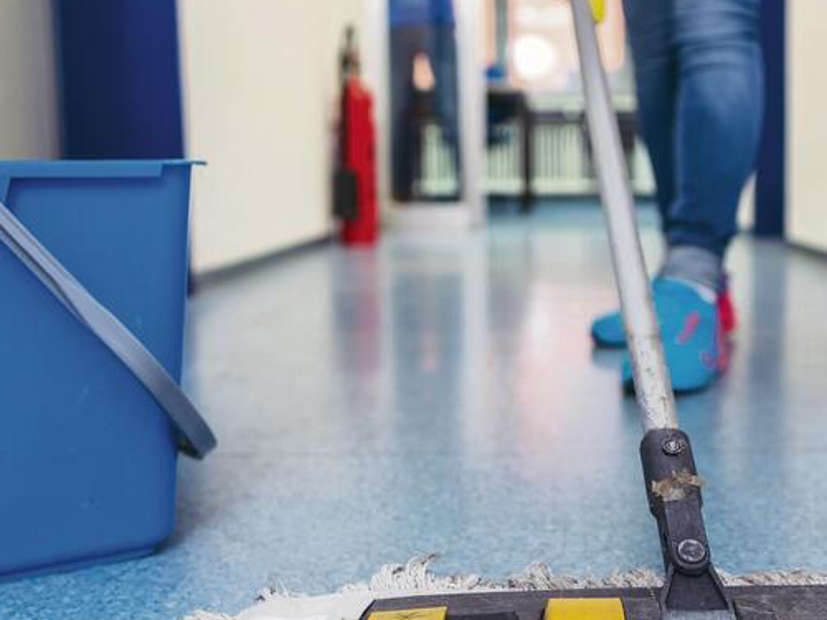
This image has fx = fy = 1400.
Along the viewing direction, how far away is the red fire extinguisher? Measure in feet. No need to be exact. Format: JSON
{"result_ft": 12}
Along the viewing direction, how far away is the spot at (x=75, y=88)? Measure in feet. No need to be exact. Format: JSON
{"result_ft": 7}
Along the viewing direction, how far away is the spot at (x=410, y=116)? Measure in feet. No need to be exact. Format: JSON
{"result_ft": 14}
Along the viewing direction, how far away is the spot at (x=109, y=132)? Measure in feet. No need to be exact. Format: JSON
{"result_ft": 7}
